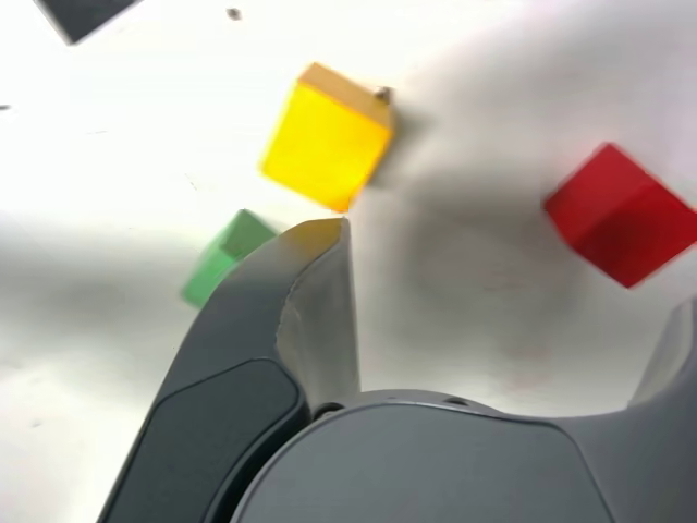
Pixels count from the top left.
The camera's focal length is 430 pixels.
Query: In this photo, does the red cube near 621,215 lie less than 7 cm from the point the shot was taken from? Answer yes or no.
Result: no
